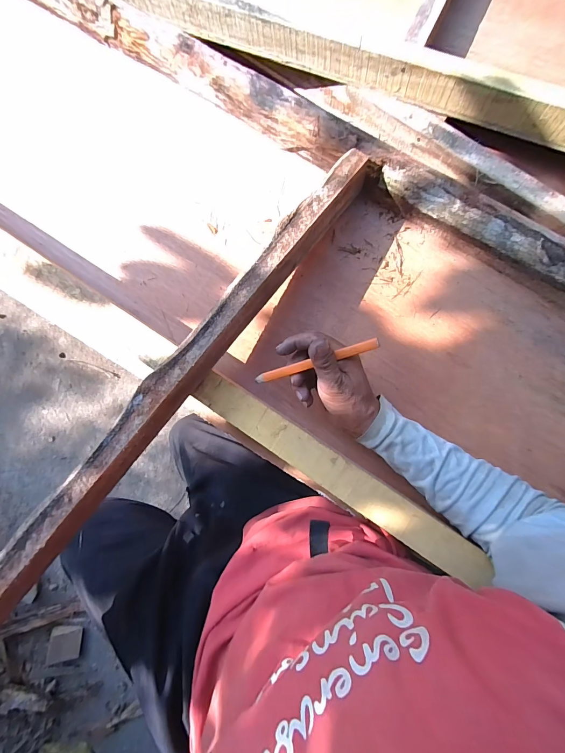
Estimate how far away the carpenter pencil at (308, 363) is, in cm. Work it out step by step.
Edges: (255, 380), (379, 343)
True size across the view ≈ 14.3 cm
Size in pixels = sqrt((379 - 255)^2 + (380 - 343)^2) = 129 px
Focal length ≈ 320 px
Distance from the camera = focal length * true size / size in pixels = 320 * 14.3 / 129 = 35.5 cm
